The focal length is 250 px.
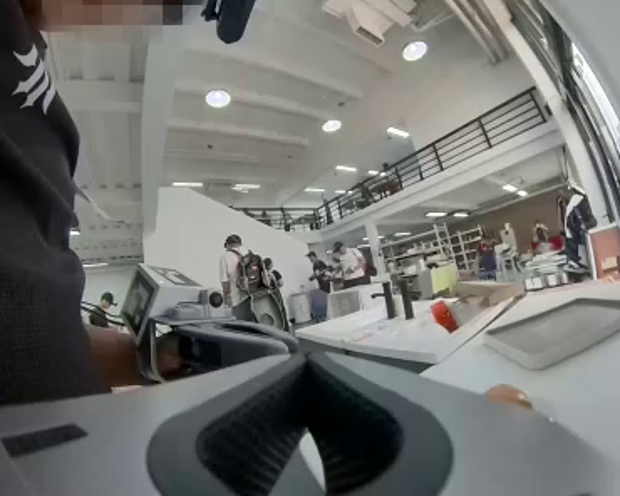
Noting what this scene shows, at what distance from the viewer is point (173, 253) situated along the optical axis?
163.53 inches

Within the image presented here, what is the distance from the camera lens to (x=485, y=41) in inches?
126.97

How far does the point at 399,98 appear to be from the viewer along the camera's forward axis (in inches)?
208.08

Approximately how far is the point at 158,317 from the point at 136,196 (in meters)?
3.399

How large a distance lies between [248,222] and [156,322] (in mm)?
5699

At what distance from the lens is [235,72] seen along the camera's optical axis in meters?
4.193

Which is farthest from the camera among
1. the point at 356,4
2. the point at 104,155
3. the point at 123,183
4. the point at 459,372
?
the point at 356,4

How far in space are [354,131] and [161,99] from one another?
567.4 cm

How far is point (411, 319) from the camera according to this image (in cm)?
108.8

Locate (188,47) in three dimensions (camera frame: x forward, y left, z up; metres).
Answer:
(3.405, 2.141, 3.489)

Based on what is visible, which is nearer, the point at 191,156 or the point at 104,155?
the point at 104,155

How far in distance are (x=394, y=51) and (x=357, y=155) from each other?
2840 mm

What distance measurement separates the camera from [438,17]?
10.395 feet

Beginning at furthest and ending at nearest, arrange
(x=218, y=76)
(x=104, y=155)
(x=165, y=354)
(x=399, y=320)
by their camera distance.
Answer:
(x=218, y=76) → (x=104, y=155) → (x=399, y=320) → (x=165, y=354)

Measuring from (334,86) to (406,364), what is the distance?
5907 millimetres

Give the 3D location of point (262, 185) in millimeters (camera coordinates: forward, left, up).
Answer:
(7808, 1525, 1998)

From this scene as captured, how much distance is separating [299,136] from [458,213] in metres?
5.047

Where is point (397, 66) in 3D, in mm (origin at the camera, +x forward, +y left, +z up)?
(4784, -2038, 4116)

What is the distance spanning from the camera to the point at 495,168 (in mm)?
4115

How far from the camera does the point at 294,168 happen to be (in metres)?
7.547

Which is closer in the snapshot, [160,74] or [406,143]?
[160,74]

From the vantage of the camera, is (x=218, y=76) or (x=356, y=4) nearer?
(x=356, y=4)

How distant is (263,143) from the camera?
6.256m
